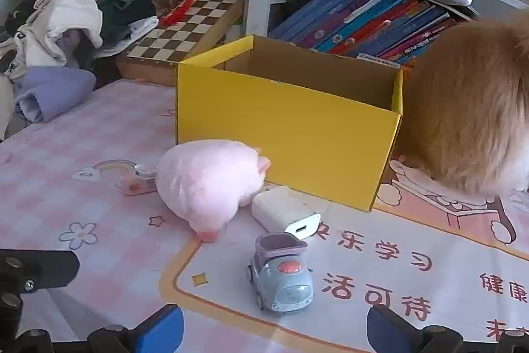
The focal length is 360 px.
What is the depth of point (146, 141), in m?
0.443
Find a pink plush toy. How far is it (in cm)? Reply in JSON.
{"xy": [206, 180], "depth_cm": 28.8}
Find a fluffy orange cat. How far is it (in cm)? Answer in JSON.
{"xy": [496, 96], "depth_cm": 38.2}
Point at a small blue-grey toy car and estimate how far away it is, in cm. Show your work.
Location: (281, 278)
Edge pixels: (274, 233), (285, 312)
Size in pixels = √((285 - 274)² + (312 - 233)²) = 80 px
Physical size ≈ 6.1 cm
Distance = focal length · physical size / size in pixels = 360 · 6.1 / 80 = 27.4 cm
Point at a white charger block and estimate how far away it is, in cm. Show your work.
Location: (275, 208)
Edge pixels: (259, 193), (309, 236)
Size in pixels = √((309 - 259)² + (236 - 193)²) = 66 px
Physical size ≈ 6.1 cm
Distance = focal length · physical size / size in pixels = 360 · 6.1 / 66 = 33.3 cm
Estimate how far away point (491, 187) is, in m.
0.429
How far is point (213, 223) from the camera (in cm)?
30.7
